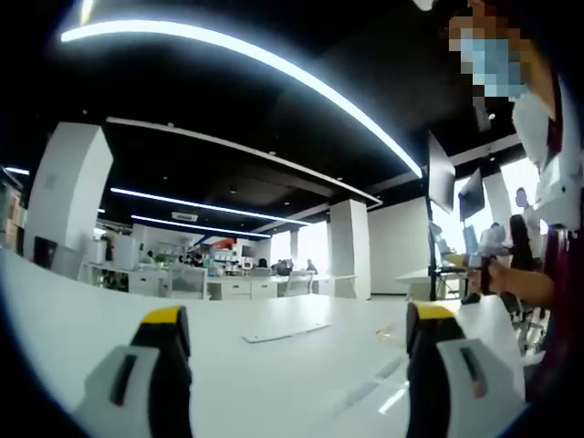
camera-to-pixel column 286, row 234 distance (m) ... 6.79
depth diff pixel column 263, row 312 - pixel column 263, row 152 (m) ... -2.35
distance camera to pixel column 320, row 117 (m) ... 2.70
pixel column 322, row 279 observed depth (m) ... 3.45
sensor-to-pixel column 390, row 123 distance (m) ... 2.56
